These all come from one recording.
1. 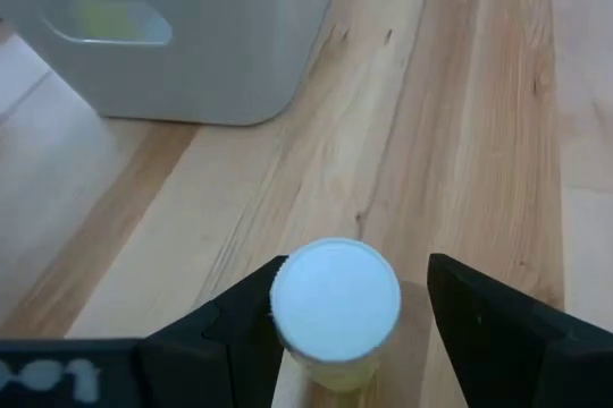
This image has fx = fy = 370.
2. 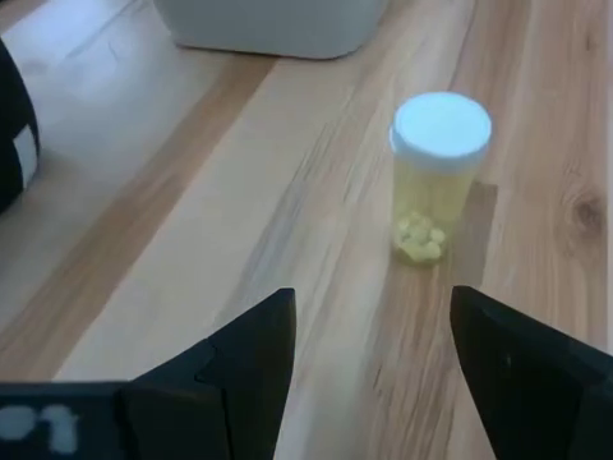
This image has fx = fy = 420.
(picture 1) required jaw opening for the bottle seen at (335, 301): 0.028 m
